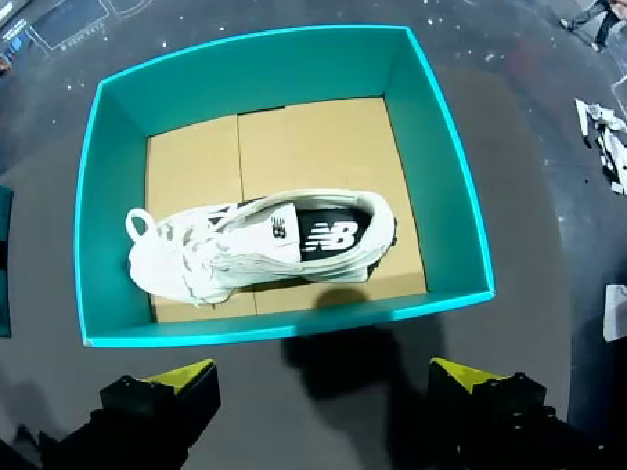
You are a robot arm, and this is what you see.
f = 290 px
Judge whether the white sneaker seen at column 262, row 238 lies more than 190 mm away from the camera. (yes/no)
Yes.
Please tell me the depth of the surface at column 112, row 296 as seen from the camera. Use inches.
10.1 in.
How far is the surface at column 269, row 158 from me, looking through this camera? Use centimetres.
37.2 cm.
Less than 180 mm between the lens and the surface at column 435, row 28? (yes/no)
No.
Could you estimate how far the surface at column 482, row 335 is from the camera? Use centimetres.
33.2 cm.
